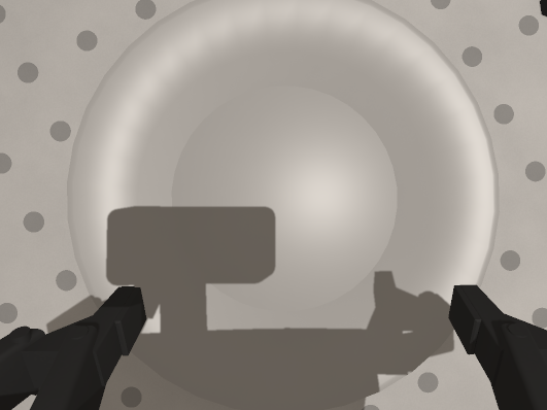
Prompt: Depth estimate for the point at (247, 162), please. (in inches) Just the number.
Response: 8.5

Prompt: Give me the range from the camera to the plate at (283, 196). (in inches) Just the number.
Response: 8.5

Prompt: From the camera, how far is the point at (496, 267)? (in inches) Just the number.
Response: 8.5

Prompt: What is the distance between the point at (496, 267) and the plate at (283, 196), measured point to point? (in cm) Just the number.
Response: 12.1

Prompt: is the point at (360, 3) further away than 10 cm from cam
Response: Yes.

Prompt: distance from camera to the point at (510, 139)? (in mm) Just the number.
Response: 216

